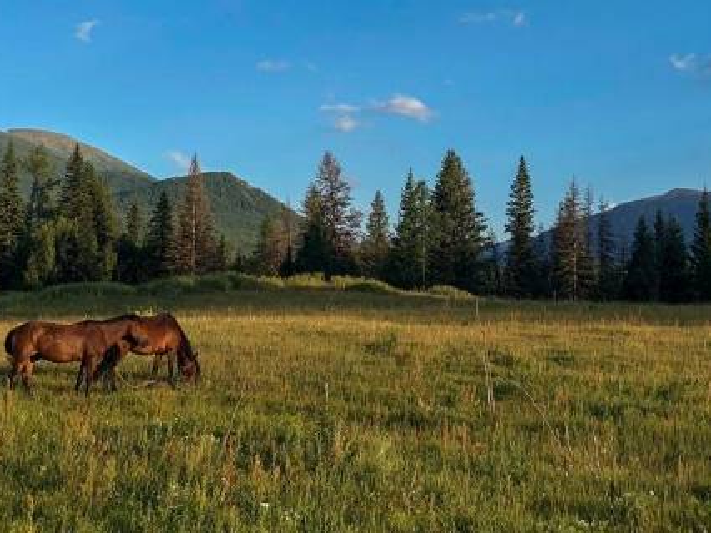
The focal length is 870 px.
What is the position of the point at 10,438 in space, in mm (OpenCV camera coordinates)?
(-3603, 1804, 8873)

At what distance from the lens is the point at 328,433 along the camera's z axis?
9243mm

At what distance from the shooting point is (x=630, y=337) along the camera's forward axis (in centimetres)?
2104

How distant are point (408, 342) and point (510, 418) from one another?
8.88 metres

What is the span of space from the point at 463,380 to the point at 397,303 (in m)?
25.7

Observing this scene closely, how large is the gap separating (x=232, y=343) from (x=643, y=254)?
68927 millimetres

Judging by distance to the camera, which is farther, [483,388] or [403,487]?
[483,388]

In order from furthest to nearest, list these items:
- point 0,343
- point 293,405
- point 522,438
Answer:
point 0,343, point 293,405, point 522,438

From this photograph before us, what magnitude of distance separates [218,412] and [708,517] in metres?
5.93

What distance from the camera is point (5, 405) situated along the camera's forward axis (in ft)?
36.0

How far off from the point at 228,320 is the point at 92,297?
833 inches

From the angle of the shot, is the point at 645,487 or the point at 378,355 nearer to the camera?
the point at 645,487

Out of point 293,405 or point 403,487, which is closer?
point 403,487

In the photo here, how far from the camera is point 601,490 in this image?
24.8ft

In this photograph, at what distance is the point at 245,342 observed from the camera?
20152 millimetres

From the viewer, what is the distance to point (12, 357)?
41.0 ft

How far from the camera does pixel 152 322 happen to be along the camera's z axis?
1356cm

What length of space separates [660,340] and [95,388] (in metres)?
13.0

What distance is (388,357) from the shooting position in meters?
17.3

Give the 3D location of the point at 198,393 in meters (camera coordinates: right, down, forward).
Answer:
(-2.25, 1.83, 12.39)

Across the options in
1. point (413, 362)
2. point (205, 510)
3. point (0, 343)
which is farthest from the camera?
point (0, 343)

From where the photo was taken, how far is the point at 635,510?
6854 millimetres

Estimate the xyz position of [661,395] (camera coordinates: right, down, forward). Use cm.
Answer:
(428, 182, 1271)
